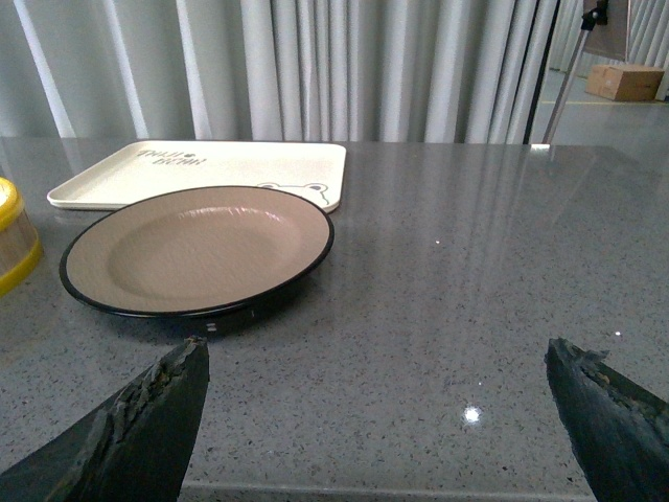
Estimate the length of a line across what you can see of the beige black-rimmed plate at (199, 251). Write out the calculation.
True size ≈ 21.7 cm
Edges: (60, 265), (332, 238)
Apparent size = sqrt((332 - 60)^2 + (265 - 238)^2) = 273 px
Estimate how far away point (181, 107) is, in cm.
81.6
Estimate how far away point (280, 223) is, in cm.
42.1
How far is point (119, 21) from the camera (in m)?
0.703
